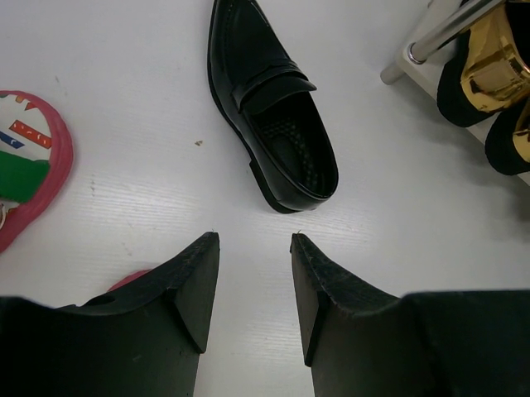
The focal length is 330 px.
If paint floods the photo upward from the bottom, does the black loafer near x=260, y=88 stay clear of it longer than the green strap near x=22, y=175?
yes
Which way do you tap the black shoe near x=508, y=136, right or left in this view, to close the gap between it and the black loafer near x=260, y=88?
left
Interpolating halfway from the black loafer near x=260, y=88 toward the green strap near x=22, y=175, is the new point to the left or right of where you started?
left
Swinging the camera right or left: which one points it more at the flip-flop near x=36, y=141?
left
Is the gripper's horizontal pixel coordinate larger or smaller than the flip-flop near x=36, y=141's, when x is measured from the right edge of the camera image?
smaller
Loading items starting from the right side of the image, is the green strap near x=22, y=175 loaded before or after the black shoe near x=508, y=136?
after
